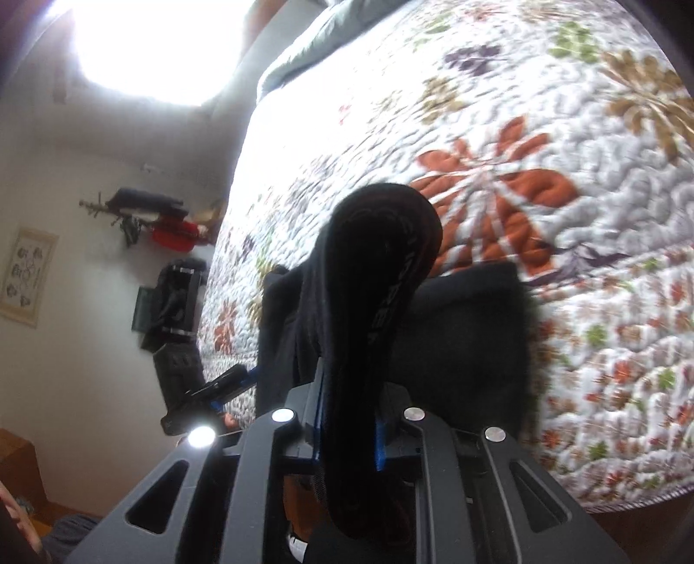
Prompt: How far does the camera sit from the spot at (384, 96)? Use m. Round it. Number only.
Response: 0.29

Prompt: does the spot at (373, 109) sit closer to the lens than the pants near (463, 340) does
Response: No.

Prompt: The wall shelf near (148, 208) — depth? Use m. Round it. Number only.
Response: 1.69

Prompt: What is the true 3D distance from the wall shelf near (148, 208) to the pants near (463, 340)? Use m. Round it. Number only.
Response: 2.45

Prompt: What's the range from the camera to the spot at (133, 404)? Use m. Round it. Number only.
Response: 1.67

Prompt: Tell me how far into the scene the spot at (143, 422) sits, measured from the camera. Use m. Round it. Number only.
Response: 1.68

